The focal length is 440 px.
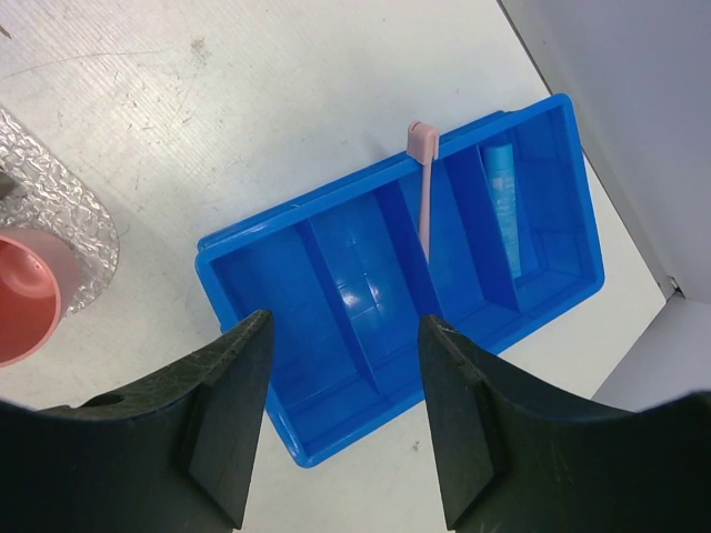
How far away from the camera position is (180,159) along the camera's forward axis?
0.356m

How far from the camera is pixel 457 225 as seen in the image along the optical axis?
0.459 meters

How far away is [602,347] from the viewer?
0.583m

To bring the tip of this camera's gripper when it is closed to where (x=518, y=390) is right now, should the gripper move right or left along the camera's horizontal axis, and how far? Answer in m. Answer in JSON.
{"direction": "right", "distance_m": 0.033}

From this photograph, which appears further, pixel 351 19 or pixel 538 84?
pixel 538 84

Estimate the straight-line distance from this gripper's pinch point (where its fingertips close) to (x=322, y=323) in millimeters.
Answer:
278

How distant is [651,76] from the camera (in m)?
0.427

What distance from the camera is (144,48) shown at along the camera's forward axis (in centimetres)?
33.3

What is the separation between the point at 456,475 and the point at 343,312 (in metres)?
0.290

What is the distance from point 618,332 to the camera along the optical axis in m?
0.590

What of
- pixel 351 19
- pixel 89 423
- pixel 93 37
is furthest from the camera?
pixel 351 19

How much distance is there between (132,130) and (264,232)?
14.3 cm

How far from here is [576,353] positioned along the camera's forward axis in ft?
1.858

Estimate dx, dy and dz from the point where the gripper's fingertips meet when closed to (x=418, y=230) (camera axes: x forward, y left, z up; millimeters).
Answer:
(238, -60, 49)

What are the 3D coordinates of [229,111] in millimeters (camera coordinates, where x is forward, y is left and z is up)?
(363, 103, 128)

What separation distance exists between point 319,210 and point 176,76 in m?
0.162

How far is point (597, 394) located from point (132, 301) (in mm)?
598

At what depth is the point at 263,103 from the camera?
371mm

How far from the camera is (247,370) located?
0.355 ft

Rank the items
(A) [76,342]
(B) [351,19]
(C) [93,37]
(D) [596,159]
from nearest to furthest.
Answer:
1. (C) [93,37]
2. (A) [76,342]
3. (B) [351,19]
4. (D) [596,159]

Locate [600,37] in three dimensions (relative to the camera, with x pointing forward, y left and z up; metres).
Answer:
(0.434, -0.248, 0.229)

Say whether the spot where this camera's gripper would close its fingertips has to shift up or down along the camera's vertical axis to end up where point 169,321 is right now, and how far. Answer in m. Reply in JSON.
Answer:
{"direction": "down", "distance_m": 0.030}

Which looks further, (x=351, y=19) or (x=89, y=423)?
(x=351, y=19)

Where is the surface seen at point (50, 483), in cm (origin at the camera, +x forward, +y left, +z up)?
(4.3, 3.0, -2.2)

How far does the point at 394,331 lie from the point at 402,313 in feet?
0.066

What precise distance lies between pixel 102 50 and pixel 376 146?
233 mm

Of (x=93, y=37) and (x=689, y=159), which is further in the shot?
(x=689, y=159)
